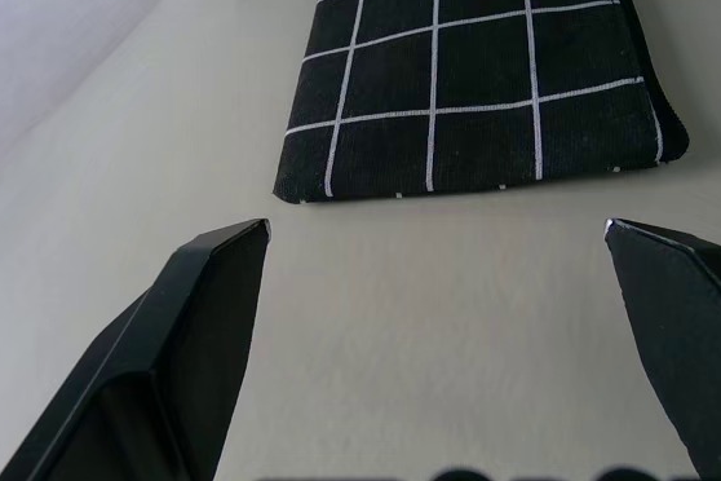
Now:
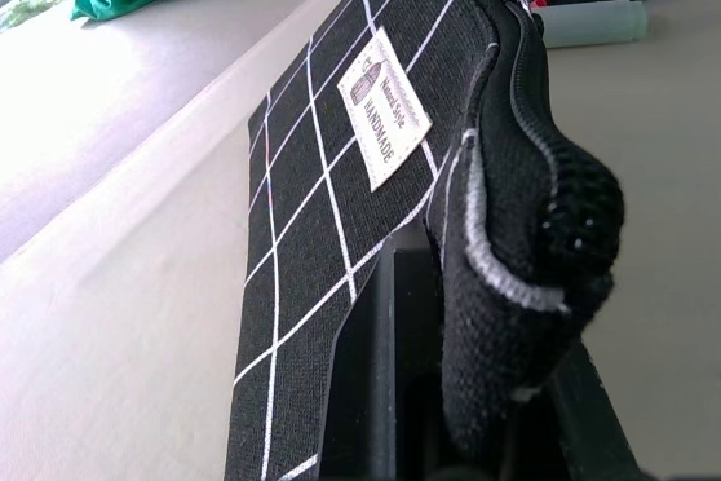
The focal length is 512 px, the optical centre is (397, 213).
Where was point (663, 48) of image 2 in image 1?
out of view
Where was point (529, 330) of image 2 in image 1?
on the gripper
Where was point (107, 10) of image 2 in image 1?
out of view
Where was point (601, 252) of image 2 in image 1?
on the gripper
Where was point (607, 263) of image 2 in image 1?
on the gripper
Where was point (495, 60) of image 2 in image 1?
on the gripper
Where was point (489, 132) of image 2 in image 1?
on the gripper
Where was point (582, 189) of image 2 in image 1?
on the gripper
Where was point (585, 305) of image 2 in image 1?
on the gripper
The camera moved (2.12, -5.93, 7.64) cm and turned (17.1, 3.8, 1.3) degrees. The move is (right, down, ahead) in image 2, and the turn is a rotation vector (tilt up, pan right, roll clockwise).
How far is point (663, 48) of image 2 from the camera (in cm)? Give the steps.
Same point in image 1: out of view, so can't triangulate
Estimated depth ≈ 22.5 cm
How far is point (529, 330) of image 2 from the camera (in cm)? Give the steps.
Same point in image 1: it moves with the camera, so can't triangulate
Estimated depth ≈ 5.1 cm
